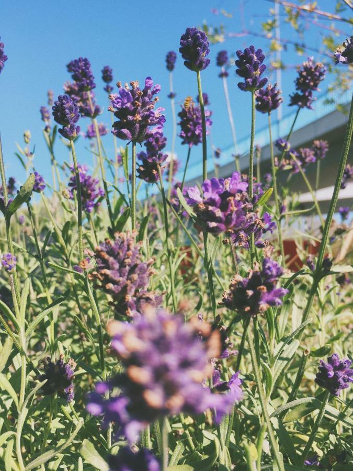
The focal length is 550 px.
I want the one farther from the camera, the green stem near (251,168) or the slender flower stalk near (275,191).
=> the slender flower stalk
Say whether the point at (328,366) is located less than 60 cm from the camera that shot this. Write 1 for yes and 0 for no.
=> 1
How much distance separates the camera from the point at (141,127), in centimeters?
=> approx. 34.7 cm
